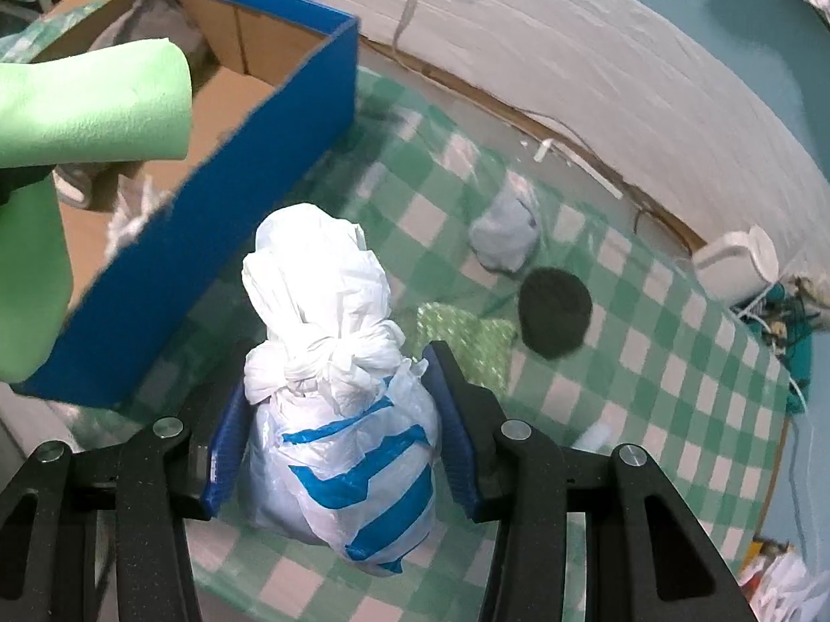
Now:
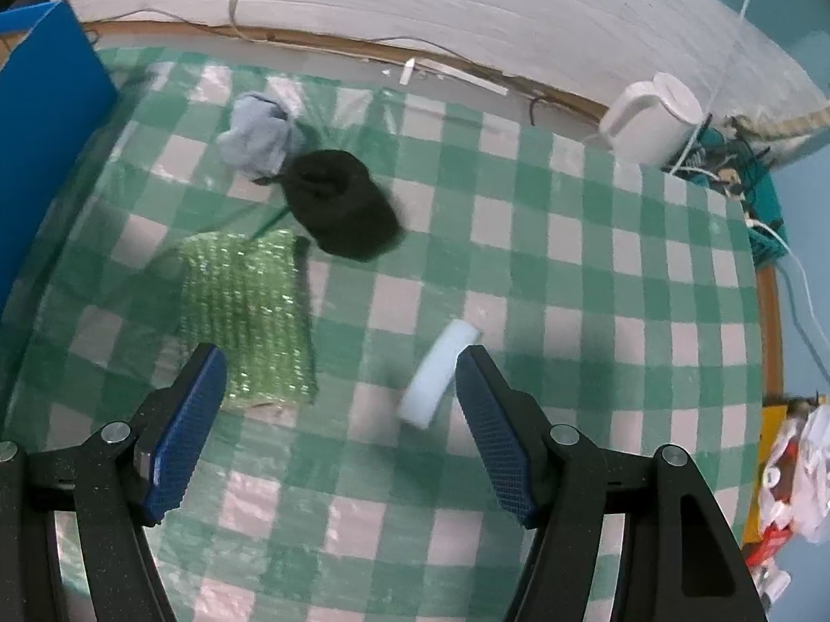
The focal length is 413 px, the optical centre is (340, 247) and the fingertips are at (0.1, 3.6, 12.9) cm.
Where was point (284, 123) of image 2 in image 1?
[534, 232]
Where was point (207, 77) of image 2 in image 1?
[453, 145]
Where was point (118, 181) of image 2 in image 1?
[364, 222]
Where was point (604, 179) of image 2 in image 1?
[710, 334]
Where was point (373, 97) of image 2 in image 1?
[585, 221]
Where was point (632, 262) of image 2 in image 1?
[707, 403]
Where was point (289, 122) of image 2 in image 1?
[536, 231]
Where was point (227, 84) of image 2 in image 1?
[470, 160]
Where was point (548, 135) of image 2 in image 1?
[686, 289]
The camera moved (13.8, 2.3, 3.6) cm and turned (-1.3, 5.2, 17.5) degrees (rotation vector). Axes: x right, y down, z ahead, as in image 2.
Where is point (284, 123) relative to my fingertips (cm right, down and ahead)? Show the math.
Same point in image 1: (534, 232)
Lens distortion: too large to triangulate
Estimated depth ≈ 24.9 cm
Right of the camera ≈ -3.5 cm
Down from the camera ≈ -7.8 cm
Offset = (right, down, depth) - fingertips = (-3.5, -7.8, 24.9) - (0.1, 3.6, 12.9) = (-3.6, -11.4, 12.0) cm
Would the fingertips close on that exact spot? no
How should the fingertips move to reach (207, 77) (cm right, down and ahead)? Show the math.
Same point in image 1: (453, 145)
Lens distortion: too large to triangulate
Estimated depth ≈ 29.5 cm
Right of the camera ≈ -10.5 cm
Down from the camera ≈ -13.5 cm
Offset = (right, down, depth) - fingertips = (-10.5, -13.5, 29.5) - (0.1, 3.6, 12.9) = (-10.6, -17.1, 16.6) cm
Would the fingertips close on that exact spot? no
